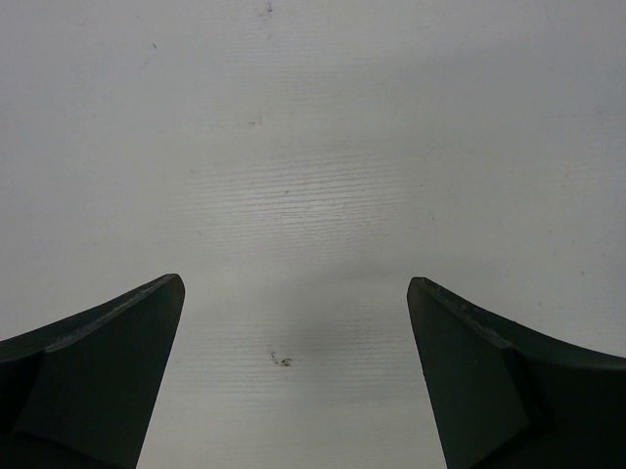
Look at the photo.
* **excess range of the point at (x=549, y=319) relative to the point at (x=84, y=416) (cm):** 19.8
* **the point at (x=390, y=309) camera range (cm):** 28.7
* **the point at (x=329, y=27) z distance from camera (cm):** 29.3
